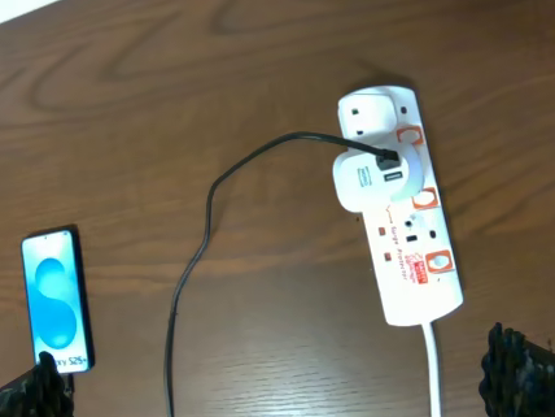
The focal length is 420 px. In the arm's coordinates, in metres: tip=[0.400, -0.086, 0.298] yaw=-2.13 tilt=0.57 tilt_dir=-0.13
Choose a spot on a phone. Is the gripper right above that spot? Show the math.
Phone: pixel (52, 260)
Spot straight below the gripper: (346, 295)
Error right in the image ≈ -0.325 m
Error up in the image ≈ 0.030 m
Image right, in the arm's axes = (cos(yaw), sin(yaw)) = (cos(-2.13), sin(-2.13)) = (-0.531, -0.848)
Image up, in the arm's axes = (-sin(yaw), cos(yaw)) = (0.848, -0.531)
Move = error right * image right + error up * image up = -0.325 * (-0.531, -0.848) + 0.030 * (0.848, -0.531) = (0.198, 0.260) m
New position = tip + move = (0.400, -0.086) + (0.198, 0.260) = (0.598, 0.174) m
Distance to move = sqrt(0.198^2 + 0.260^2) = 0.327 m
Lined up (within 0.02 m)? 0.327 >= 0.02, so no
